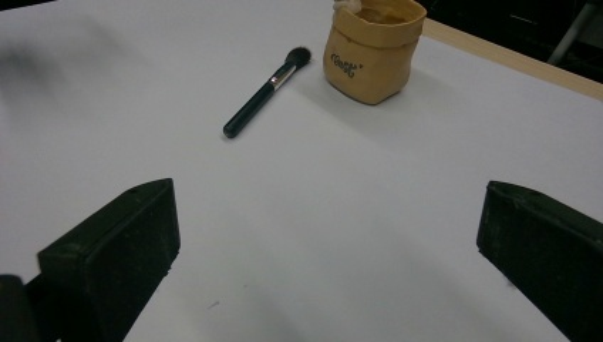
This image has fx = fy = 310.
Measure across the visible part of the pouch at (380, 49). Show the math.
Real size ≈ 7.8 cm
Edges: (327, 38), (412, 57)
Size in pixels = √((412 − 327)² + (57 − 38)²) = 87 px
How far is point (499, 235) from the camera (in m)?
0.082
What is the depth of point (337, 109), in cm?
29.2
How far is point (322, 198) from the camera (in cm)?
22.2
